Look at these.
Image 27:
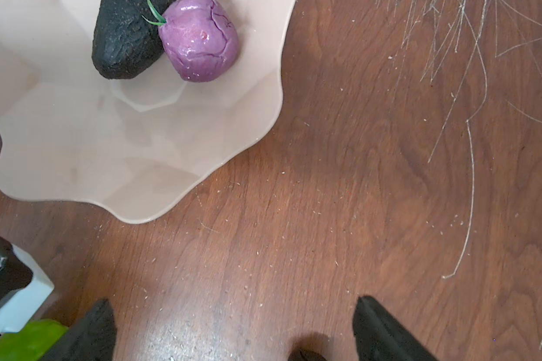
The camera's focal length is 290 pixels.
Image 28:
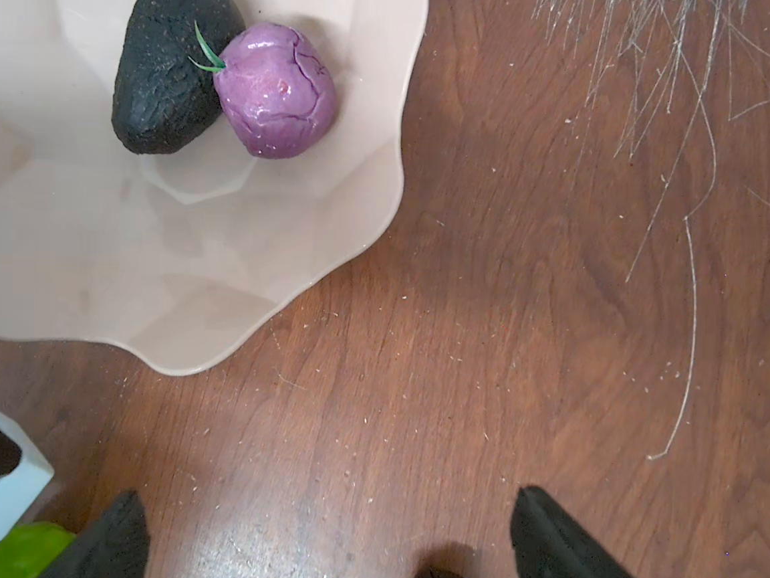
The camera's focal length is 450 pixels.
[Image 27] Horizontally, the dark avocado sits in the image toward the left.
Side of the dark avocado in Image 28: left.
